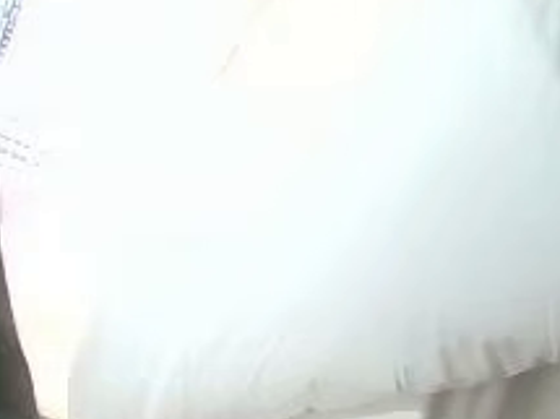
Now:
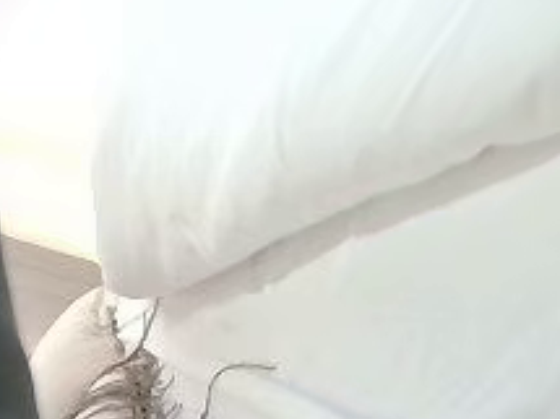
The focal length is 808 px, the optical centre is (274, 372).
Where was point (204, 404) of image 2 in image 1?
out of view
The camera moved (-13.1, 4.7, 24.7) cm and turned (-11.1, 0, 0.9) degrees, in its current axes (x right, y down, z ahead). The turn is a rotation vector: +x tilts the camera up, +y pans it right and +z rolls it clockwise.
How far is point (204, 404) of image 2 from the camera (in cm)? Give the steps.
Match in image 1: out of view, so can't triangulate
Depth by eye ≈ 88.4 cm
